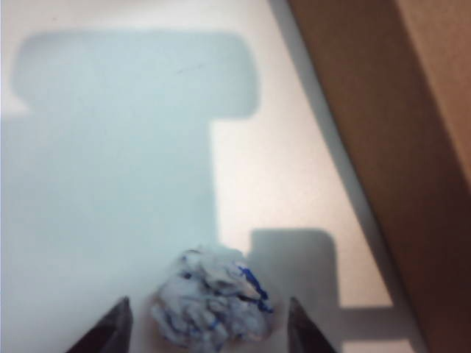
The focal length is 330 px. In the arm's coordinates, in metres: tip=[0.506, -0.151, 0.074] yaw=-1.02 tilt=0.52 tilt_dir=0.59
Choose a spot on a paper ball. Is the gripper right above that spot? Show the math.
Paper ball: pixel (214, 298)
Spot straight below the gripper: (215, 289)
Offset right in the image ≈ -0.001 m
Offset up in the image ≈ -0.003 m
Image right, in the arm's axes = (cos(yaw), sin(yaw)) = (cos(-1.02), sin(-1.02)) = (0.523, -0.852)
Image up, in the arm's axes = (-sin(yaw), cos(yaw)) = (0.852, 0.523)
Move = offset right * image right + offset up * image up = -0.001 * (0.523, -0.852) + (-0.003) * (0.852, 0.523) = (-0.003, -0.001) m
New position = tip + move = (0.506, -0.151) + (-0.003, -0.001) = (0.503, -0.152) m
Distance to move = sqrt((-0.003)^2 + (-0.001)^2) = 0.003 m
Lined up (within 0.02 m)? 0.003 < 0.02, so yes
